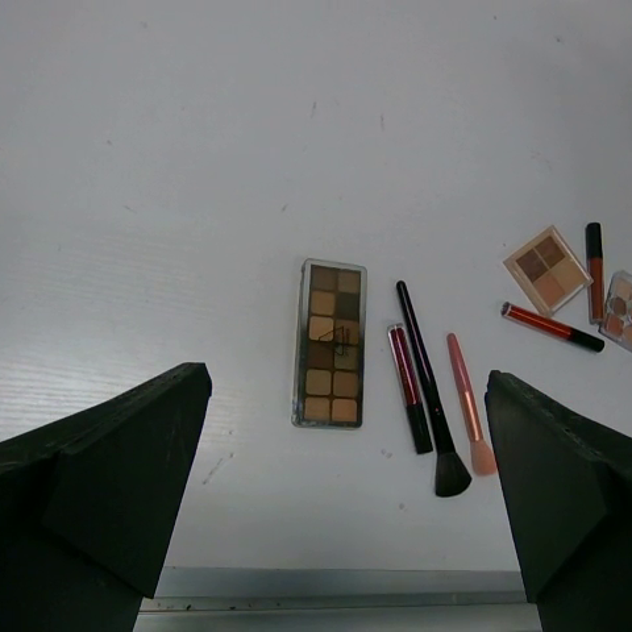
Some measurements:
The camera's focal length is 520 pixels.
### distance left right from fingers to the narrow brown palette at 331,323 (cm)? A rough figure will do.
Just about 2 centimetres to the left.

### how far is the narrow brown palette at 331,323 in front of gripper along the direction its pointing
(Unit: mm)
About 172 millimetres.

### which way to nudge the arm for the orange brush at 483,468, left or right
It's right for the orange brush at 483,468.

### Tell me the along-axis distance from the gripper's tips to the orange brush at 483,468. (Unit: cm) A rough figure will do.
I'd say 9 centimetres.

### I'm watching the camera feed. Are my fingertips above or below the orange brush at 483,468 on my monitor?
In the photo, the fingertips are above the orange brush at 483,468.

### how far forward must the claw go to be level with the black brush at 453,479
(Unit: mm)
Around 78 millimetres to go.

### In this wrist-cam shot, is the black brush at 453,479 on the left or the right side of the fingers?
Right.

